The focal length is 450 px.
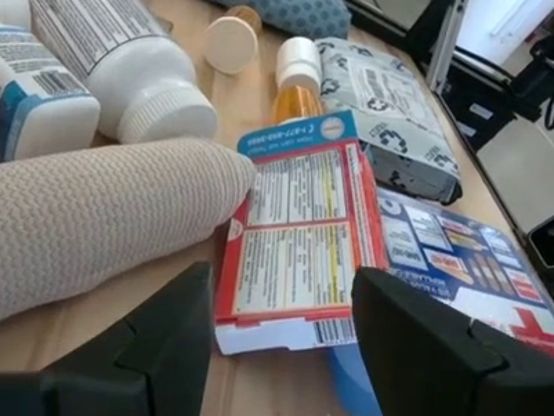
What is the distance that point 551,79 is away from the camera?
2.861ft

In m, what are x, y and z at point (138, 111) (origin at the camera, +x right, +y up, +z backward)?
(-0.069, 0.048, -0.218)

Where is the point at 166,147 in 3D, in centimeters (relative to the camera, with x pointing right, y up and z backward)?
(-5.1, 2.8, -20.1)

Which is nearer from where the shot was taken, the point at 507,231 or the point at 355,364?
the point at 355,364

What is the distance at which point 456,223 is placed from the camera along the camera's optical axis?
31.3 centimetres

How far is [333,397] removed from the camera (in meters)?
0.221

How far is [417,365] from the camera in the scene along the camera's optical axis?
0.076 meters

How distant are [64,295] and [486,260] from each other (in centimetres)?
25.3

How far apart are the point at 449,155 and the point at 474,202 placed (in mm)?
115

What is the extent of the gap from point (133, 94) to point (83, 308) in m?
0.107

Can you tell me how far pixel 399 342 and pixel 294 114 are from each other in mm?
269

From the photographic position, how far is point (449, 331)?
0.073 metres

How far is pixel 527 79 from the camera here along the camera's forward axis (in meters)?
0.885

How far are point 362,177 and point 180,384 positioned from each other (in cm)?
19.3

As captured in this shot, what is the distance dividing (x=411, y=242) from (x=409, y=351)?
19.4 cm

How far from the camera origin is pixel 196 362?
0.086m

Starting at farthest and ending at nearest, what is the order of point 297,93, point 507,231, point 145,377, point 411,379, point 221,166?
point 507,231
point 297,93
point 221,166
point 411,379
point 145,377

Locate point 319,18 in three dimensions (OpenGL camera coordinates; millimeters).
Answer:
(47, 213, -505)

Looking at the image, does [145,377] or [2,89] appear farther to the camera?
[2,89]

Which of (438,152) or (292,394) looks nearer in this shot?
(292,394)

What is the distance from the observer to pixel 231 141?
32.0 cm

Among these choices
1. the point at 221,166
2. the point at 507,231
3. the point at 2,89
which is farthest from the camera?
the point at 507,231

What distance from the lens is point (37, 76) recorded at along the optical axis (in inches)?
7.29
